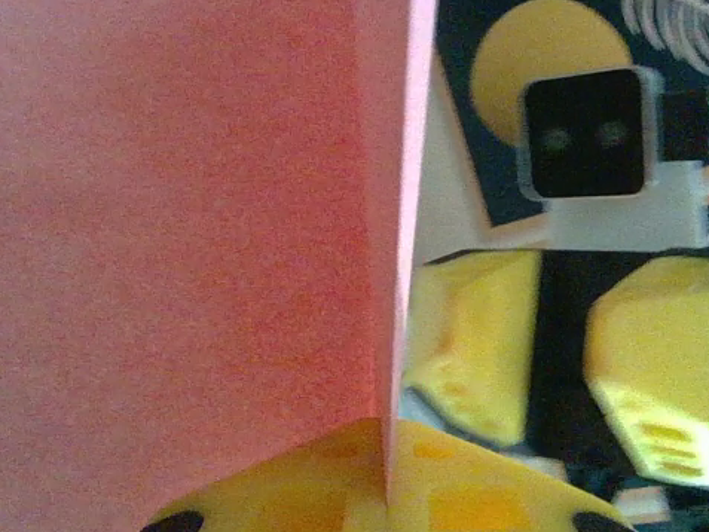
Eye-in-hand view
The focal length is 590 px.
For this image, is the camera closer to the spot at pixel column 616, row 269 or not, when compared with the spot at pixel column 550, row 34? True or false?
True.

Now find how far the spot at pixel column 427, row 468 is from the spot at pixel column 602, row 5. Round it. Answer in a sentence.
Taking depth into account, the spot at pixel column 602, row 5 and the spot at pixel column 427, row 468 are 28in apart.

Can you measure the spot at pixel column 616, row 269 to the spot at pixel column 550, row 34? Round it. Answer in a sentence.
A straight line from the spot at pixel column 616, row 269 to the spot at pixel column 550, row 34 would be 23in long.

